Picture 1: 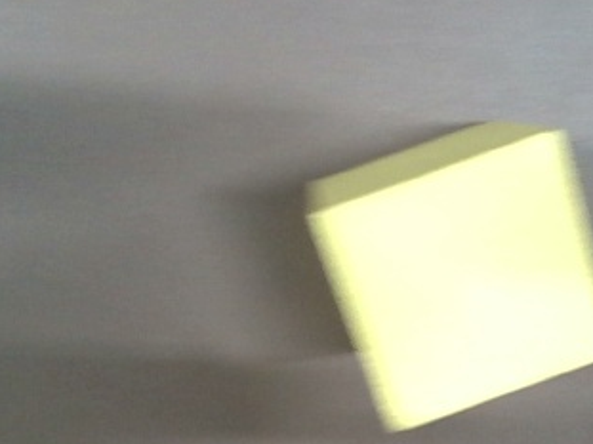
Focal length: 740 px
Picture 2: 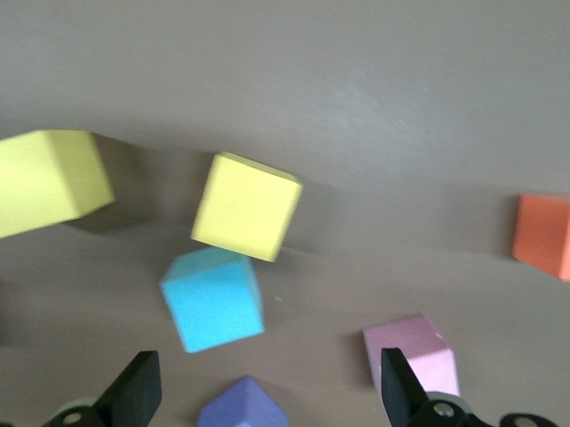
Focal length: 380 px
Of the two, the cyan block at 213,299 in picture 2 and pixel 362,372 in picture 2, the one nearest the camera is the cyan block at 213,299 in picture 2.
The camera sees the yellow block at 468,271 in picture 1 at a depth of 17 cm.
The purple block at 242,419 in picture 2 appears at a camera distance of 31 cm.
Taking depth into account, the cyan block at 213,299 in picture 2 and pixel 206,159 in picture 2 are 11 cm apart.
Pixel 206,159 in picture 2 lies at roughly 31 cm from the camera.
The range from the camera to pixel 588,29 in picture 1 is 22 cm.
